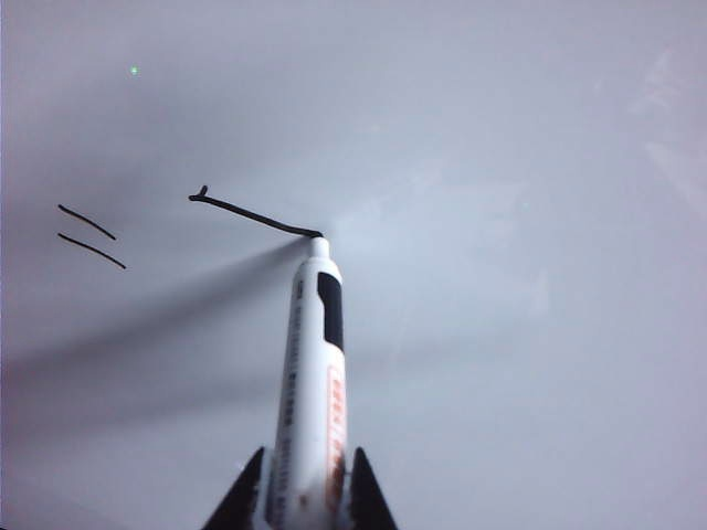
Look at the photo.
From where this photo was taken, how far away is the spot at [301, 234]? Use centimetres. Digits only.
18.1

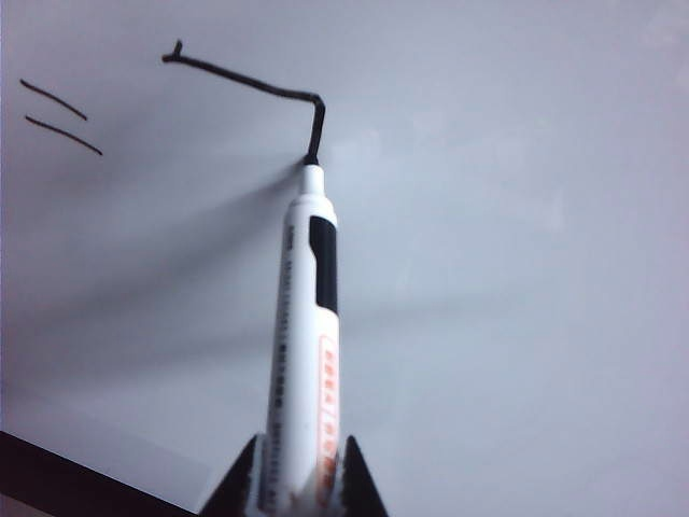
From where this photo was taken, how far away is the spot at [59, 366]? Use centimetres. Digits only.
28.4

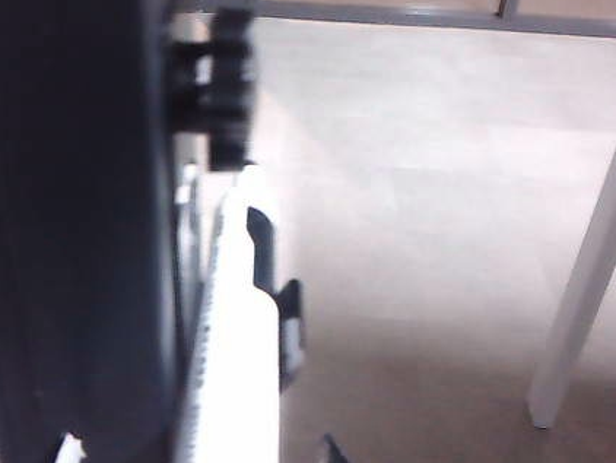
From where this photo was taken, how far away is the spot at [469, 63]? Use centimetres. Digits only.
252.8

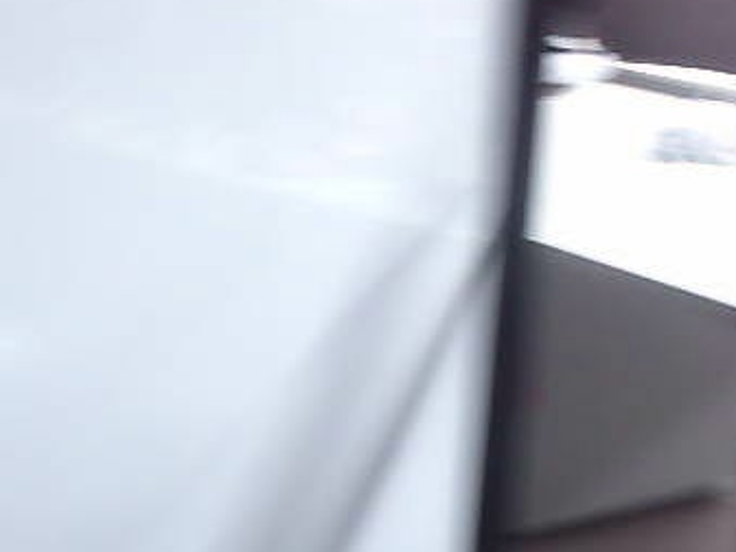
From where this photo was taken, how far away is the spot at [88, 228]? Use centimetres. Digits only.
35.5

